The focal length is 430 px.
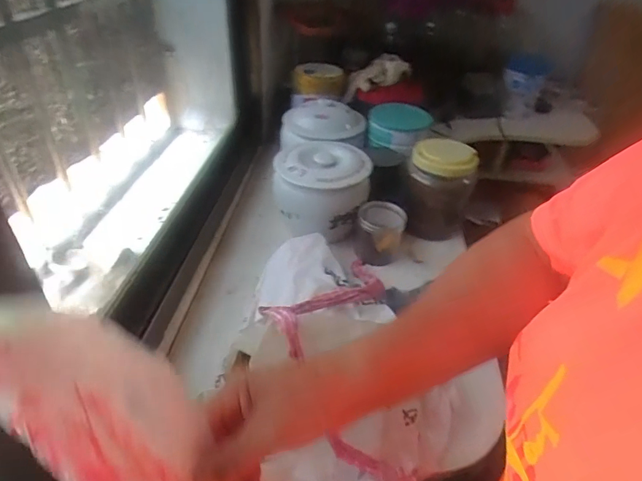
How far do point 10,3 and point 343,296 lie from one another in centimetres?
58.0

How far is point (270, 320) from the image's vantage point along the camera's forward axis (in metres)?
0.452

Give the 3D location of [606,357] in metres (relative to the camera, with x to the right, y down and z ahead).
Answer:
(0.155, 0.063, 0.232)

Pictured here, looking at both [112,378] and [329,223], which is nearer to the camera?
[112,378]

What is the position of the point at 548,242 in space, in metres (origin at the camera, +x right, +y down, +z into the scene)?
(0.183, 0.002, 0.345)

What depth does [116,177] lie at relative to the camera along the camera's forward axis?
880 mm

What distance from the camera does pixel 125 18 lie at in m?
0.763

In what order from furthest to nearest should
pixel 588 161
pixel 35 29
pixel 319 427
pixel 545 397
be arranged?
pixel 588 161, pixel 35 29, pixel 319 427, pixel 545 397

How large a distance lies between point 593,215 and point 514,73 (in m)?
1.121

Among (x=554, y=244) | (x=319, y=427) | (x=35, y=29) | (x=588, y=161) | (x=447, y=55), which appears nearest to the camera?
(x=319, y=427)

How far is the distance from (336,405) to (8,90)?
61.2cm

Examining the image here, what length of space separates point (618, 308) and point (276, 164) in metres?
0.600

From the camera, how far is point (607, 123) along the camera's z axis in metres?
1.350

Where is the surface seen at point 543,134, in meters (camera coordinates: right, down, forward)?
(0.658, -0.313, 1.271)

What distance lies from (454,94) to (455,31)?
168 millimetres

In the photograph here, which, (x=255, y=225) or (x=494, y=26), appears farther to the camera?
(x=494, y=26)

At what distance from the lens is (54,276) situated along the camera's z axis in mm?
649

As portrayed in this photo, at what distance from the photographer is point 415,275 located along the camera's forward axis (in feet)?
2.406

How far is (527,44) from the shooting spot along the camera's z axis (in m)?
1.254

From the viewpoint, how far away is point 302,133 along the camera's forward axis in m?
0.845

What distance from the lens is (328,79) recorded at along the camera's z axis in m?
0.964

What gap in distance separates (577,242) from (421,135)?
1.854 ft

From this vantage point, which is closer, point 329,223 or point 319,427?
point 319,427
